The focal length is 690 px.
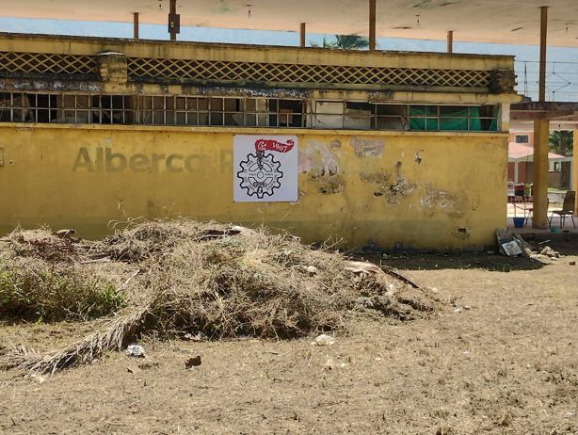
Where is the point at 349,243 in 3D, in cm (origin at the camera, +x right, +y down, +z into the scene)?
(112, 48, 1273)

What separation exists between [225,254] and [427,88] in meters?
7.03

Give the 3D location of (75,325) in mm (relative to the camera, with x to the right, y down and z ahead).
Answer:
(-2031, 1027, 6598)

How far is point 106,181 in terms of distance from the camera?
38.2 feet

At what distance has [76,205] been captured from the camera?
11.6 m

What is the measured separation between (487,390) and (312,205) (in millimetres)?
7642

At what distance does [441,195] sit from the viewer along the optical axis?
42.8 ft

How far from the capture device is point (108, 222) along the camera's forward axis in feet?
38.1

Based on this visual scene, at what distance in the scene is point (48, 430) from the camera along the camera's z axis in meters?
4.25

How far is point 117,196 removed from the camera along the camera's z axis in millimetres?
11711

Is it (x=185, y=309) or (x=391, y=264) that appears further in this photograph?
(x=391, y=264)

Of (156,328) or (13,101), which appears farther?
(13,101)

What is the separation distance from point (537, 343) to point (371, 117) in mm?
6975

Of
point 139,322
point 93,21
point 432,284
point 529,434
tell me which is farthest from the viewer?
point 93,21

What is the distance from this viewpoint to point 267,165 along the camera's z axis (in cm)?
1227

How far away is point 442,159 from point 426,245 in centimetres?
164

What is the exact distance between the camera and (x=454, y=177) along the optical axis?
13055mm

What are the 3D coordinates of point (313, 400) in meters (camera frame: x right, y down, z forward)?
(0.17, 1.28, 4.86)

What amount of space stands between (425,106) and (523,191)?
9.71m

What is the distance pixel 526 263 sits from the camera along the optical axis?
40.8 ft

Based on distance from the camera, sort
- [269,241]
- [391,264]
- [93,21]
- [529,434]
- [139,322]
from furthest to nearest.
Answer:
1. [93,21]
2. [391,264]
3. [269,241]
4. [139,322]
5. [529,434]

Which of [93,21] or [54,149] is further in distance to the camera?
[93,21]

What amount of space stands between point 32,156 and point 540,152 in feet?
37.1
